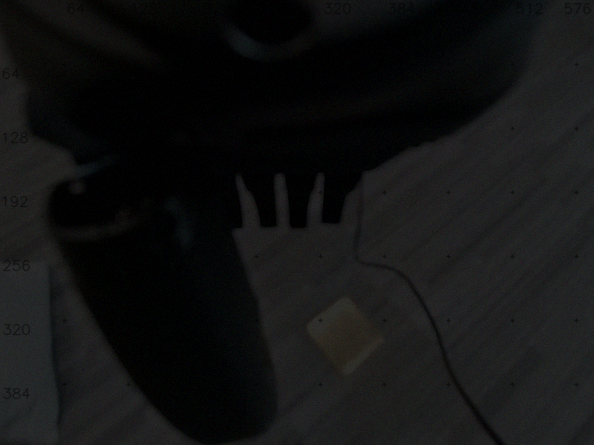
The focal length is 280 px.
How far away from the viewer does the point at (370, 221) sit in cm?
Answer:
74.7
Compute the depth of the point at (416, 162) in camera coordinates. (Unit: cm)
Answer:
83.3
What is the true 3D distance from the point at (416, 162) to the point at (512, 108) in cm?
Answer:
39.7
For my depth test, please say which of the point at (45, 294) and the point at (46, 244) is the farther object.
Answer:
point at (46, 244)
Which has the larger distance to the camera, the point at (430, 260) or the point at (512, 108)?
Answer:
point at (512, 108)
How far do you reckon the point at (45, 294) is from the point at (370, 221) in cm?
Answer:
81.0
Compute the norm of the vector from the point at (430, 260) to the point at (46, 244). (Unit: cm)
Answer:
103.8
